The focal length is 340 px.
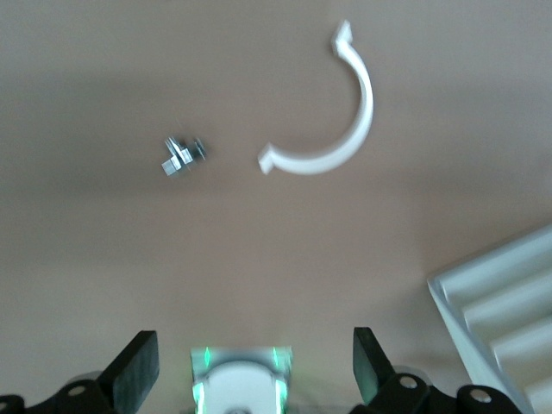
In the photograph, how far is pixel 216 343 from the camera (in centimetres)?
62.3

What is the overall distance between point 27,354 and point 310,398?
0.56m

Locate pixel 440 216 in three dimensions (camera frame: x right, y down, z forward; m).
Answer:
(0.254, 0.008, 0.524)

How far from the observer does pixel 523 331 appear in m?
0.44

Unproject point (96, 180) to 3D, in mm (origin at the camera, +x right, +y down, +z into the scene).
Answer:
(-251, -41, 456)

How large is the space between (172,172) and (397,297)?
0.44 meters

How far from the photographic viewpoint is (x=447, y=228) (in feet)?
1.76

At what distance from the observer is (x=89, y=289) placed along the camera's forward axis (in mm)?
543

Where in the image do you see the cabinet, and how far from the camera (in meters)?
(500, 302), 0.489 meters

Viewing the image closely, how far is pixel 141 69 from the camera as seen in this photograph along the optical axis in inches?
15.57

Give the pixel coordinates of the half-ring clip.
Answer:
(353, 141)

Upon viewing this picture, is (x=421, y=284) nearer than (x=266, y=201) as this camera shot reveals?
No

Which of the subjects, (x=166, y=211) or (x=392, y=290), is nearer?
(x=166, y=211)

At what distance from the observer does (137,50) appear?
1.266 ft

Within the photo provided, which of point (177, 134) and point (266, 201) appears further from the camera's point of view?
point (266, 201)

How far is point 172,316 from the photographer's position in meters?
0.58

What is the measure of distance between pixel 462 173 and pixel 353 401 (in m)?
0.55

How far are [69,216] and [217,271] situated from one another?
0.759 feet

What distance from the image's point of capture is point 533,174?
1.641 feet
